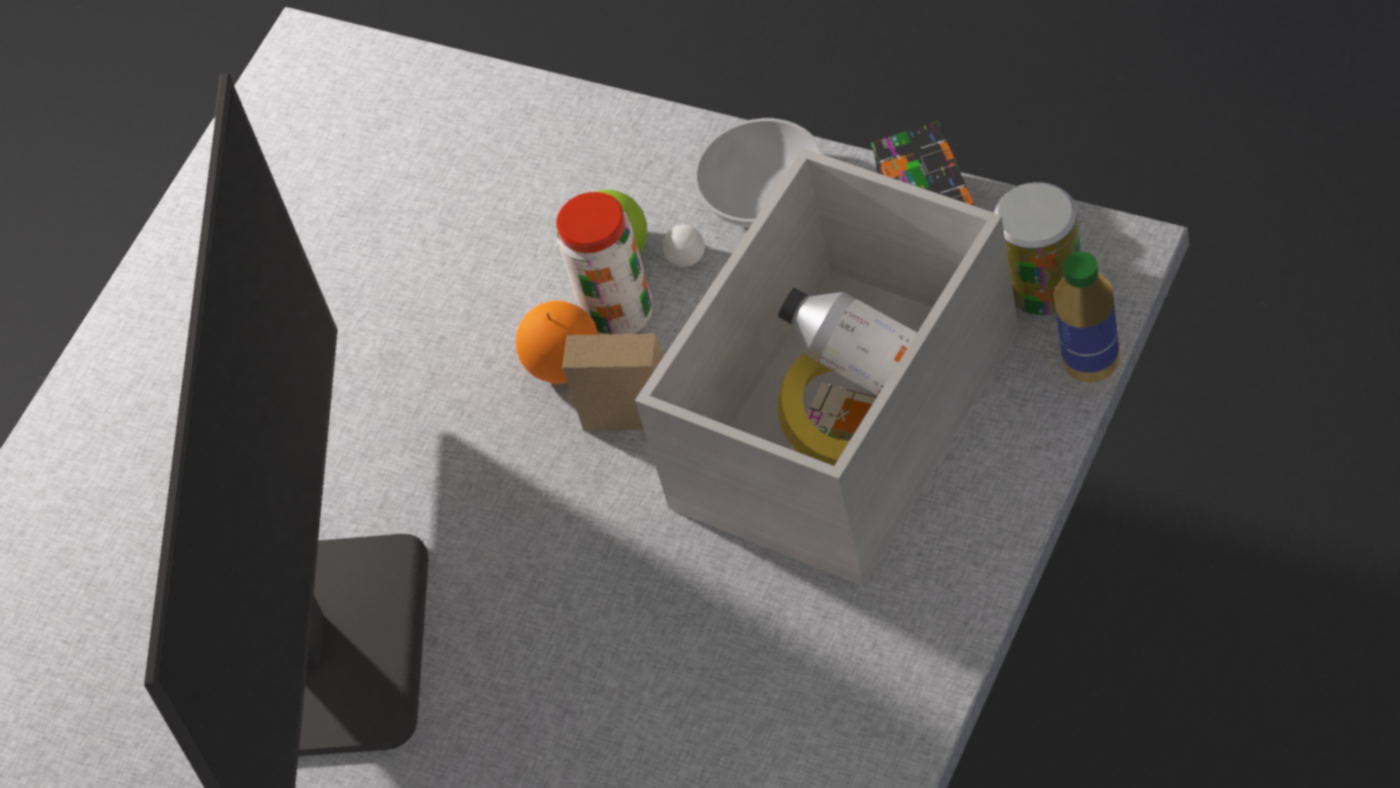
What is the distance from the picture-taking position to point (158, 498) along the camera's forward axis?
3.095 m

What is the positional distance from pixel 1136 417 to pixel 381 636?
1150 mm

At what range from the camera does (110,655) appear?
9.849 feet

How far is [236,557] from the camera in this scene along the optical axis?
268.2 centimetres

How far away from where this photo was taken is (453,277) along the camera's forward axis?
3190mm

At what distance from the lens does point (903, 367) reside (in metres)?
2.832

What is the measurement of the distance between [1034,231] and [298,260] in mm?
654

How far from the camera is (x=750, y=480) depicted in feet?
9.400

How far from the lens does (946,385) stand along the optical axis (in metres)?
2.929

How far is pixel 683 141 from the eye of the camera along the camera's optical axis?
3241 millimetres

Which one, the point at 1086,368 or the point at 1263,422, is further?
the point at 1263,422

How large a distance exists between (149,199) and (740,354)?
1437 mm

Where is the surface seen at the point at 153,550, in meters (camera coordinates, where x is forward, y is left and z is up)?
(3.061, 0.501, -0.144)

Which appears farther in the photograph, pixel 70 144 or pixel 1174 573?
pixel 70 144

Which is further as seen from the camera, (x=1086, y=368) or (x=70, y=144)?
(x=70, y=144)

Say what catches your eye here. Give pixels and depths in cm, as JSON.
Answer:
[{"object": "bowl", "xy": [748, 166], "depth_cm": 320.2}, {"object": "box", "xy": [609, 377], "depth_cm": 298.4}]

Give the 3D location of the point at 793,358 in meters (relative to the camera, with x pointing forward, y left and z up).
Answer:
(3.065, -0.086, 0.033)

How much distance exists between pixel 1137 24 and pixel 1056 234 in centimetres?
121.6
